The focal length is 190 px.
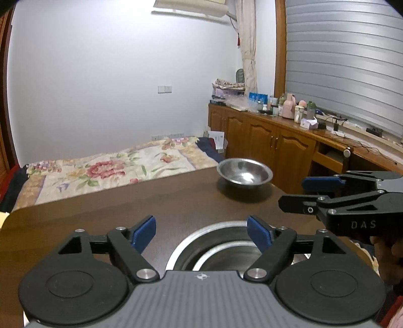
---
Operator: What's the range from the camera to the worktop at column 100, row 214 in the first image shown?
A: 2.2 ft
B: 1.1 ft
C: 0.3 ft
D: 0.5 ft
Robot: B
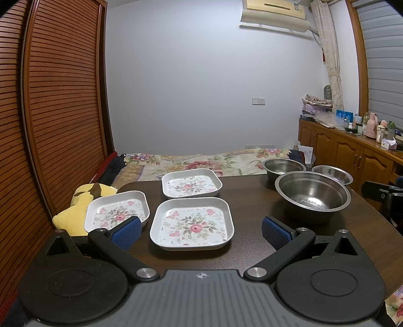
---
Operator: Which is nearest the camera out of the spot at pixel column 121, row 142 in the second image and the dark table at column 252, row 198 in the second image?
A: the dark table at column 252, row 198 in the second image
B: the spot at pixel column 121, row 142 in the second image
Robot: A
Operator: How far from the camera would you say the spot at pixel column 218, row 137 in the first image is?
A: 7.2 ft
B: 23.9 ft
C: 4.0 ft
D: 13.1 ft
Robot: A
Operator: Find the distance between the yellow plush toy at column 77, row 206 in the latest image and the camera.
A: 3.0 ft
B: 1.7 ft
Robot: B
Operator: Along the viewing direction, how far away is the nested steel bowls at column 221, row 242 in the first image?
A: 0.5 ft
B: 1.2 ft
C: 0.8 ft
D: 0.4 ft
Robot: C
